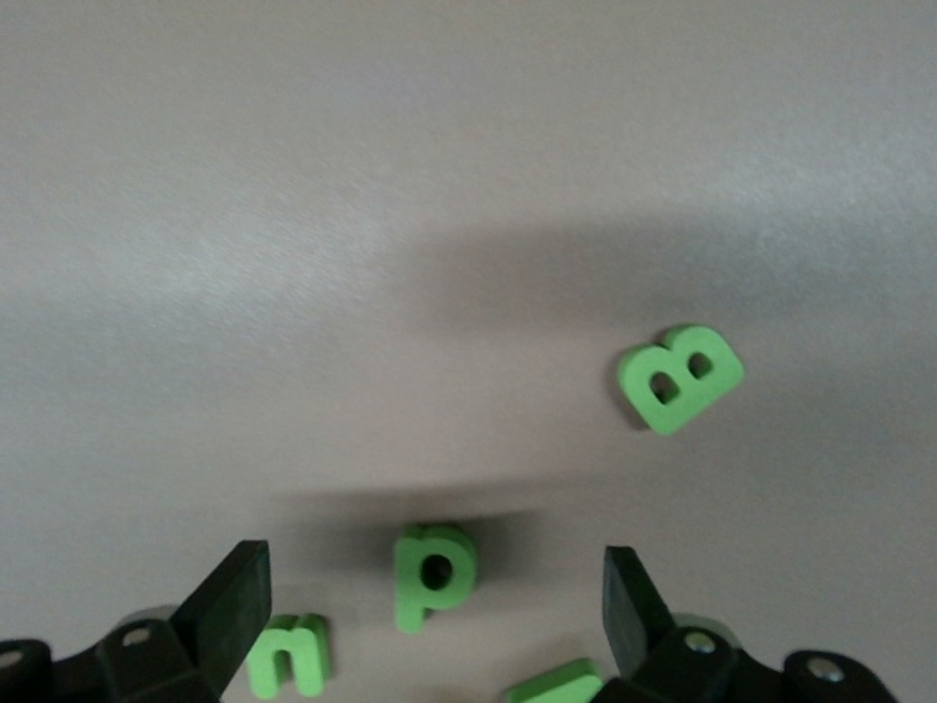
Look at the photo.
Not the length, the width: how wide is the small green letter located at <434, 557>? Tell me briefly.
Close to 24 mm.
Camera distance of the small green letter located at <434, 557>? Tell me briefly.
Its depth is about 181 mm.
